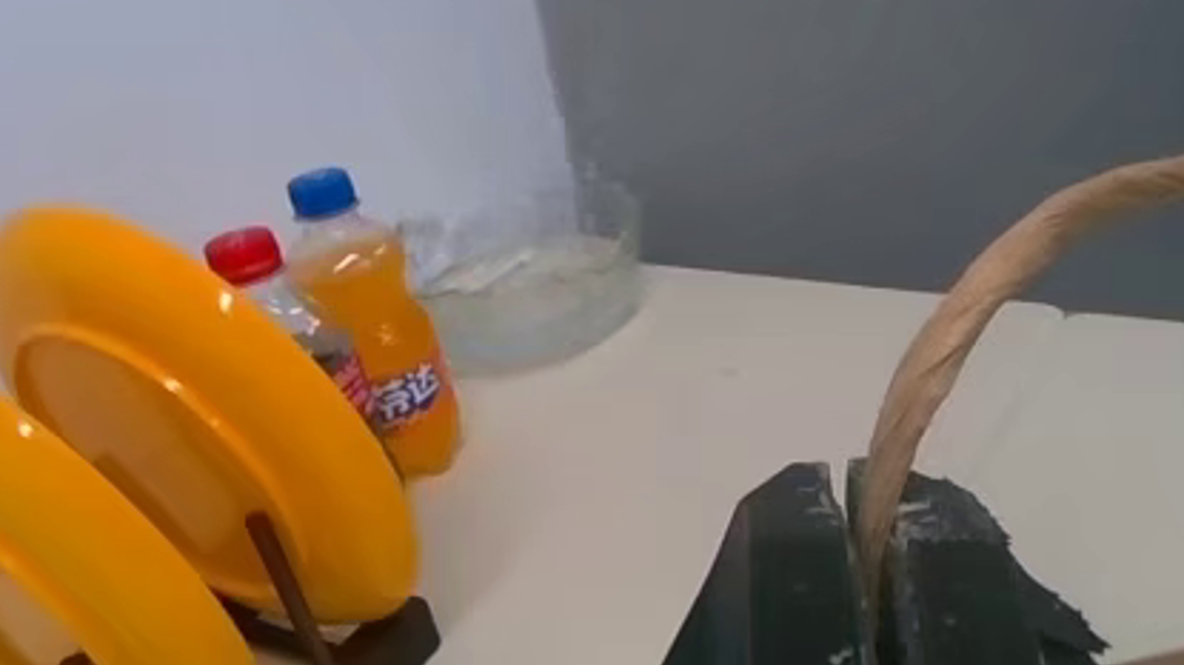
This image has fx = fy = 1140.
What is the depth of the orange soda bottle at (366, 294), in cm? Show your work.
Physical size ≈ 15.3 cm
Edge pixels: (299, 175), (456, 454)
Size in the image = √((456 - 299)² + (454 - 175)²) = 320 px
Depth = focal length · physical size / size in the image = 1140 · 15.3 / 320 = 54.5 cm
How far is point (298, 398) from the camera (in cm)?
35.8
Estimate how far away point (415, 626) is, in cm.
44.3
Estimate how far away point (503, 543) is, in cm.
50.5
